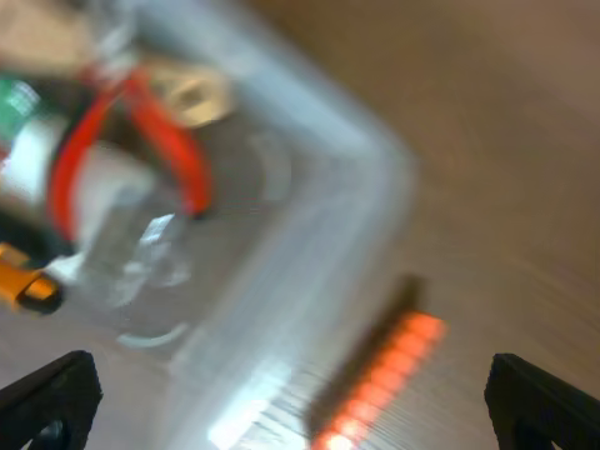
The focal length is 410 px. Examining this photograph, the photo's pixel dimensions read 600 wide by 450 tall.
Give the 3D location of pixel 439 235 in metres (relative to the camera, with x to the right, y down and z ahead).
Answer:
(0.085, 0.006, 0.251)

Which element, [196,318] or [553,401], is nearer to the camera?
[553,401]

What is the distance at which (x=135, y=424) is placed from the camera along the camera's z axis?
9.93 inches

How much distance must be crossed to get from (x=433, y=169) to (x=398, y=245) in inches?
1.96

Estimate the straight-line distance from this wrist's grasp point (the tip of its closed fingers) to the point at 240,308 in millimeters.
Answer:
154

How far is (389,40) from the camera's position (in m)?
0.224

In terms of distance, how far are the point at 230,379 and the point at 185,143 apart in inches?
5.81

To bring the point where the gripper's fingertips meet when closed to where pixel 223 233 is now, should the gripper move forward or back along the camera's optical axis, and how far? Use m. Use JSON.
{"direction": "forward", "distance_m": 0.139}

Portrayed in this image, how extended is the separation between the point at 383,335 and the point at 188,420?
0.136 metres

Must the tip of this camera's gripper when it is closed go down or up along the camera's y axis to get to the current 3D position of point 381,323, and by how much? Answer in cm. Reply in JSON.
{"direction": "down", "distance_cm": 2.7}

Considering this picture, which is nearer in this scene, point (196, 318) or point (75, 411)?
point (75, 411)

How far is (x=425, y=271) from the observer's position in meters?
0.254

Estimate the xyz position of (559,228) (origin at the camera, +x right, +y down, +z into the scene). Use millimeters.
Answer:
(164, 2, 259)

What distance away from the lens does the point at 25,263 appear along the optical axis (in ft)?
0.602

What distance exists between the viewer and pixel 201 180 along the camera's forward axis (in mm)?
216

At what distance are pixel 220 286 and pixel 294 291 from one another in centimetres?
4.4

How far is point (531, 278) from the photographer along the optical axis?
26.4 cm

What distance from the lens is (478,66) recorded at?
23.3 cm

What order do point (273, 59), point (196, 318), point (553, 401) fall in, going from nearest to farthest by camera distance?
point (553, 401) < point (273, 59) < point (196, 318)

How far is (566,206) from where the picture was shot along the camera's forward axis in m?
0.257

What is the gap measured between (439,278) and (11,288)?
24.2 centimetres

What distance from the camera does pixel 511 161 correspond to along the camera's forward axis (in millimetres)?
247

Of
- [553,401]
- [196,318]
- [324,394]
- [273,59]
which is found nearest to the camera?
[553,401]

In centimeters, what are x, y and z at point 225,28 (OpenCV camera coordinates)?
(-3.9, -10.4, 21.2)

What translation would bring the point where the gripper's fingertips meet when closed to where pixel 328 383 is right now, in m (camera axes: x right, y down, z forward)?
(0.021, 0.067, 0.167)

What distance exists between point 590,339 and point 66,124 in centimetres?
34.2

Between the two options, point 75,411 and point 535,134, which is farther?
point 535,134
